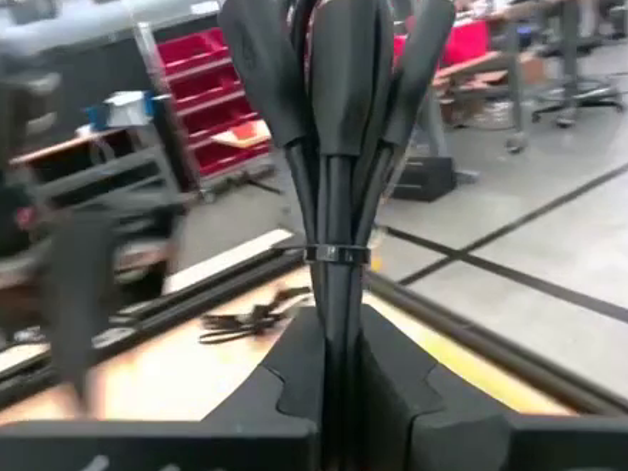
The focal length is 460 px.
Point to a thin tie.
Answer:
(338, 254)

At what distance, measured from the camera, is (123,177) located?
12.735ft

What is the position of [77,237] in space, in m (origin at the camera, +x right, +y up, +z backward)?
(-0.093, -0.001, -0.174)

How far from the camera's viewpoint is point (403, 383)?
0.225 feet

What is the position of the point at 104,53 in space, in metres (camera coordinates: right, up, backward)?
(-1.748, 1.520, -3.746)

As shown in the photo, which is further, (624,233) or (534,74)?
(534,74)

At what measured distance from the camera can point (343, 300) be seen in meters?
0.088

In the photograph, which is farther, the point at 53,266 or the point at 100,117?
the point at 100,117

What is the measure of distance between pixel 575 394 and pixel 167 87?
12.896 feet

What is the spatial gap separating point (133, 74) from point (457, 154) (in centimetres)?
275.3

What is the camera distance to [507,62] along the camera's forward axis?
330.4cm

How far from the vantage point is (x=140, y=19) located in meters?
3.821

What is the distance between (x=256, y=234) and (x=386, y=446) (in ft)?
10.239

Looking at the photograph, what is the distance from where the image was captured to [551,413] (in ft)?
1.148

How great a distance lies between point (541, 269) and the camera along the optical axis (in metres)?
2.035

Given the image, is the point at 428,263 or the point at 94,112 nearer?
the point at 428,263

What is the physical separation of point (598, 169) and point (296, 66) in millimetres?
3185

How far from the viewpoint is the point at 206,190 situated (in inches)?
161.44
